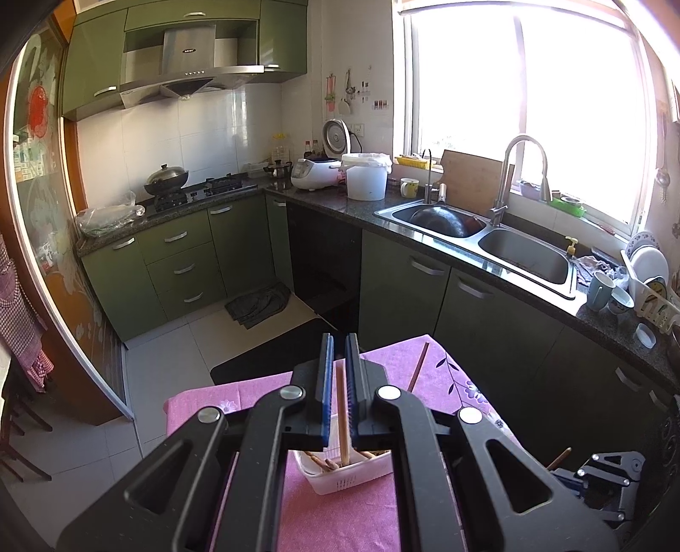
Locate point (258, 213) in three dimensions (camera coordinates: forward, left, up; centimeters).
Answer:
(162.8, 52.1, 42.6)

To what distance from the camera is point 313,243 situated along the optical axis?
1350 millimetres

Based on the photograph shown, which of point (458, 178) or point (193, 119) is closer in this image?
point (458, 178)

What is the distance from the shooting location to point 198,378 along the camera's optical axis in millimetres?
1244

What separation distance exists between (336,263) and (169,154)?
1504 mm

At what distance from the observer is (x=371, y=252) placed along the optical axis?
3.371 ft

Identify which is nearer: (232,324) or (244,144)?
(232,324)

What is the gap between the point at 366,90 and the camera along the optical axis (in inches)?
52.03

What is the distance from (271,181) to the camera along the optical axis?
1.689 m

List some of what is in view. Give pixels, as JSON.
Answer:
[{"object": "light chopstick", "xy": [342, 418]}]

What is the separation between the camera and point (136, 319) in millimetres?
1320

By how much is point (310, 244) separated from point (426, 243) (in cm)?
72.3

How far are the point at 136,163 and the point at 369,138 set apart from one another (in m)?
1.650

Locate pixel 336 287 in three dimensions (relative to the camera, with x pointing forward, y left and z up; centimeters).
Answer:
(134.6, 0.6, -4.6)

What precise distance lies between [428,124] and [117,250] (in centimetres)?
194.3

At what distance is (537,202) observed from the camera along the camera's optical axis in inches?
34.21

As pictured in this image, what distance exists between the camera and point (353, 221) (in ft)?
3.378

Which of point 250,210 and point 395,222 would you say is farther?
point 250,210
